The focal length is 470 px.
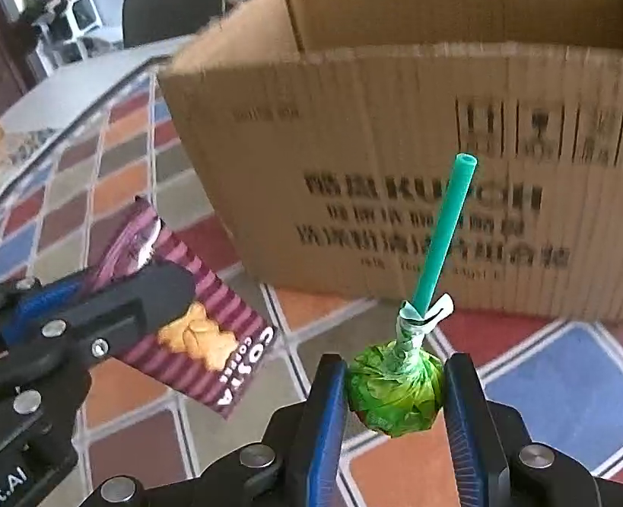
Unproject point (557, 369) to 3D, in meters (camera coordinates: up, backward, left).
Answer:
(-0.059, -0.204, -0.120)

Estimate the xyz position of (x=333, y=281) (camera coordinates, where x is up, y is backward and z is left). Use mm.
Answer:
(-16, -263, -12)

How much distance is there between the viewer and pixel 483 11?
9.49 inches

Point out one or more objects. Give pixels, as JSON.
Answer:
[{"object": "open cardboard box", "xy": [443, 151]}]

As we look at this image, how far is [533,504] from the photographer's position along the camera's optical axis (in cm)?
6.3

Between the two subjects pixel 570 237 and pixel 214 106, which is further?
pixel 214 106

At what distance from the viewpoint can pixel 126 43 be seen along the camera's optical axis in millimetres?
956

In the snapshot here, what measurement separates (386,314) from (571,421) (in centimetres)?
11.6

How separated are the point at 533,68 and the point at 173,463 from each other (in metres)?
0.248

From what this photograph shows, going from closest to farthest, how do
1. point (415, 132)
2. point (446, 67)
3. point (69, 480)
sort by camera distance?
point (446, 67) < point (415, 132) < point (69, 480)

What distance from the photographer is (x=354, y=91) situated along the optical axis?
162 millimetres

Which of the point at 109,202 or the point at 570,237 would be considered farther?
the point at 109,202

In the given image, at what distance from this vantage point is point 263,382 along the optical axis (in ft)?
0.822

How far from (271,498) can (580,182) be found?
0.487 feet

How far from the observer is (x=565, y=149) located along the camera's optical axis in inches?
5.65

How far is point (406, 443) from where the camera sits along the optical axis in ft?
0.671

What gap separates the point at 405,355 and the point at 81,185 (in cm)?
49.1

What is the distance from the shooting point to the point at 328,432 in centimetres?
8.4
